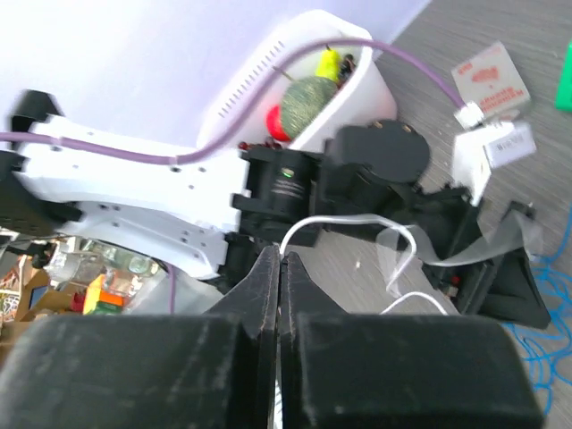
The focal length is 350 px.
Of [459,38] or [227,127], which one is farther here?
[227,127]

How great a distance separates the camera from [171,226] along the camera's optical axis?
432mm

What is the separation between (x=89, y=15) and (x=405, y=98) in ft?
1.693

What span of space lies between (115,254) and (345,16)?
2.387 feet

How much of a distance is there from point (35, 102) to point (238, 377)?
343mm

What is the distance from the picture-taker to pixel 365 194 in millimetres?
263

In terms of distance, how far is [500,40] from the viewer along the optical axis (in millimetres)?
505

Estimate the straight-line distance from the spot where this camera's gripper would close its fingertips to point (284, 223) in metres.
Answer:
0.149

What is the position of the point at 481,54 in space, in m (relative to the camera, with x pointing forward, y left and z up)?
(0.484, -0.271, 0.224)

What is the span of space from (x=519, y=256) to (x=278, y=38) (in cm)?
54.8

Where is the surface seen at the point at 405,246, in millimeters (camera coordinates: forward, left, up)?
(310, -105, -28)

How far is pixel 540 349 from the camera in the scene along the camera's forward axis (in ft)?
1.106

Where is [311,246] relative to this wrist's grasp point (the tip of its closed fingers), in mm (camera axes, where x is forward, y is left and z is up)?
(171, -25, -11)

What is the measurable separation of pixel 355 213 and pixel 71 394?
273mm

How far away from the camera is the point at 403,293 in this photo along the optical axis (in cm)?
44.9

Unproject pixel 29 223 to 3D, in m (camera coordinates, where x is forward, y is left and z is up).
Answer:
(0.326, 0.242, -0.009)

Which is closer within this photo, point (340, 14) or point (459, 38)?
point (459, 38)

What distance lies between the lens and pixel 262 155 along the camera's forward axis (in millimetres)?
305

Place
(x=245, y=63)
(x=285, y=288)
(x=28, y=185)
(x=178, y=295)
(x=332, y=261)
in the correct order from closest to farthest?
(x=285, y=288) < (x=28, y=185) < (x=332, y=261) < (x=245, y=63) < (x=178, y=295)

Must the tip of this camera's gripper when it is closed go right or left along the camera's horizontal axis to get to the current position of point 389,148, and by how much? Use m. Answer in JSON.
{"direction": "right", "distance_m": 0.074}

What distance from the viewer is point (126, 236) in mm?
399

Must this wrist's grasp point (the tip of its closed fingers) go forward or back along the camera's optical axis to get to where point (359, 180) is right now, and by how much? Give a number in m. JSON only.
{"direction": "forward", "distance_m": 0.106}

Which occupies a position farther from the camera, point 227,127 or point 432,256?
point 227,127

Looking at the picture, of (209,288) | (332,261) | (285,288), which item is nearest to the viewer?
(285,288)

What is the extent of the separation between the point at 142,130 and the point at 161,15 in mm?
209

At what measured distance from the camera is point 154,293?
2.804 ft

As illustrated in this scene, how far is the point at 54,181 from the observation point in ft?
0.918
